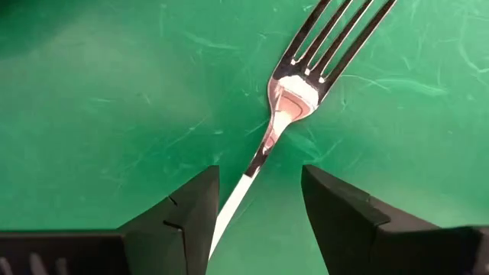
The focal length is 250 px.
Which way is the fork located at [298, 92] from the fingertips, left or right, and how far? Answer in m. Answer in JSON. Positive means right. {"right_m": 0.014}
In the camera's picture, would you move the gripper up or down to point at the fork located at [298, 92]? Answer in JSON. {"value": "up"}
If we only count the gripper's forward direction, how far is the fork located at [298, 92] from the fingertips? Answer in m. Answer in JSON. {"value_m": 0.014}
